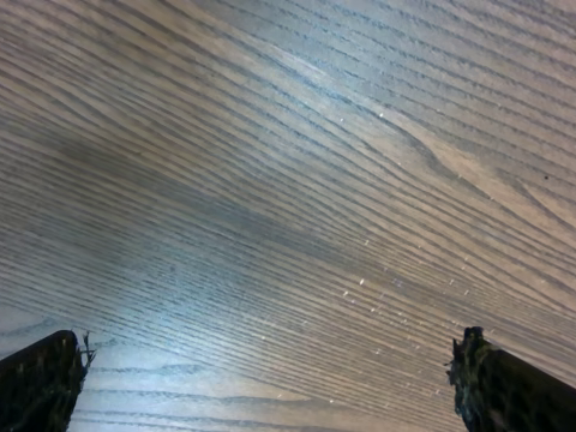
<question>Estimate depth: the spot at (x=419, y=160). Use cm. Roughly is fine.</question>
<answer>roughly 20 cm</answer>
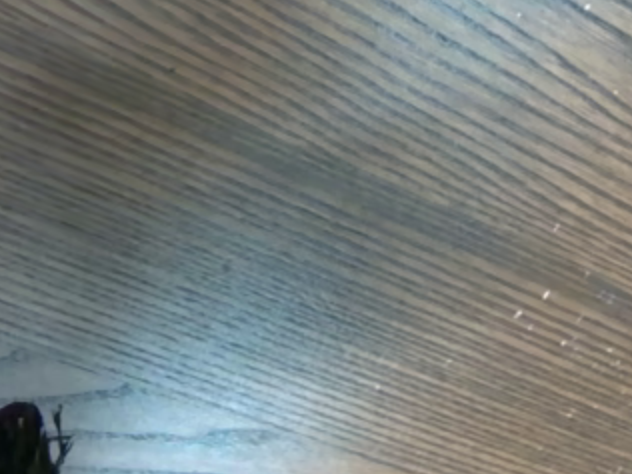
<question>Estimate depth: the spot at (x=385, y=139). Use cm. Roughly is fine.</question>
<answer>roughly 18 cm</answer>
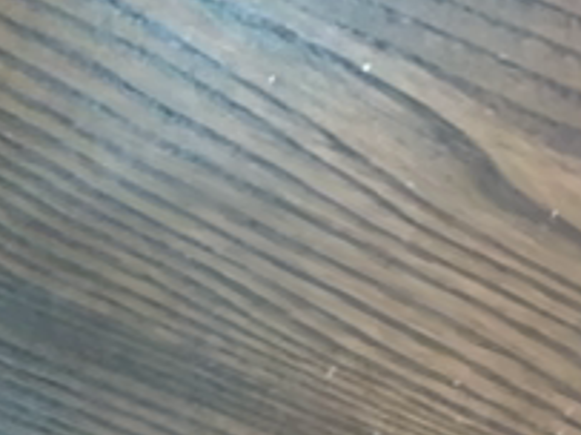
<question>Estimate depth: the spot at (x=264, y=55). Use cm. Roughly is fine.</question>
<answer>roughly 19 cm</answer>
